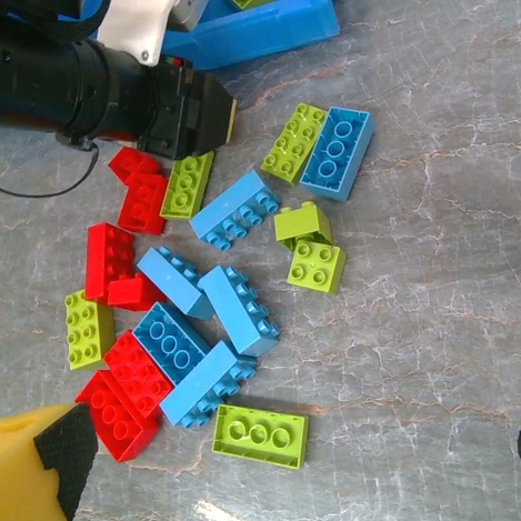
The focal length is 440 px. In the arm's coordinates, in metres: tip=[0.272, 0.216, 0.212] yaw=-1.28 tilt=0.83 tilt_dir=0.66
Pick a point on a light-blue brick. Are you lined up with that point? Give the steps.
Light-blue brick: pixel (251, 333)
Where the gripper would land if lowered straight down: (420, 407)
Gap right in the image ≈ -0.100 m
Gap up in the image ≈ 0.046 m
Image right, in the arm's axes = (cos(yaw), sin(yaw)) = (cos(-1.28), sin(-1.28)) = (0.287, -0.958)
Image up, in the arm's axes = (-sin(yaw), cos(yaw)) = (0.958, 0.287)
Move = gap right · image right + gap up · image up = -0.100 · (0.287, -0.958) + 0.046 · (0.958, 0.287) = (0.015, 0.109) m
Goal = tip + move = (0.272, 0.216) + (0.015, 0.109) = (0.287, 0.325) m
Distance to move = √(0.015² + 0.109²) = 0.110 m
Lined up (within 0.02 m)? 0.110 ≥ 0.02, so no
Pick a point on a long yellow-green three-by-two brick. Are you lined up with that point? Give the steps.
Long yellow-green three-by-two brick: pixel (259, 436)
Where the gripper would land if lowered straight down: (420, 407)
Gap right in the image ≈ -0.105 m
Gap up in the image ≈ -0.019 m
Image right, in the arm's axes = (cos(yaw), sin(yaw)) = (cos(-1.28), sin(-1.28)) = (0.287, -0.958)
Image up, in the arm's axes = (-sin(yaw), cos(yaw)) = (0.958, 0.287)
Move = gap right · image right + gap up · image up = -0.105 · (0.287, -0.958) + (-0.019) · (0.958, 0.287) = (-0.048, 0.095) m
Goal = tip + move = (0.272, 0.216) + (-0.048, 0.095) = (0.224, 0.311) m
Distance to move = √((-0.048)² + 0.095²) = 0.106 m
Lined up (within 0.02 m)? 0.106 ≥ 0.02, so no
